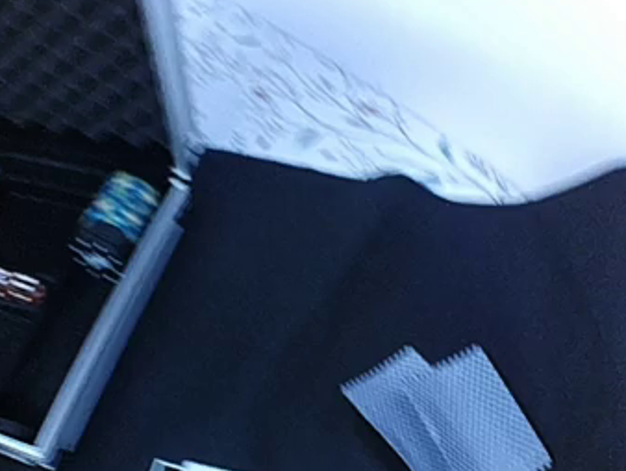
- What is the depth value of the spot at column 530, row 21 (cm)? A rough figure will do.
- 40 cm
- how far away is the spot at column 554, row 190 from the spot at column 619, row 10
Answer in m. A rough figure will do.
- 0.14 m
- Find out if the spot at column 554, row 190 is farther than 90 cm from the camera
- No
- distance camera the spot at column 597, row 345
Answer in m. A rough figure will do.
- 0.35 m
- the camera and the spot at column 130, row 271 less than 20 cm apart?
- No
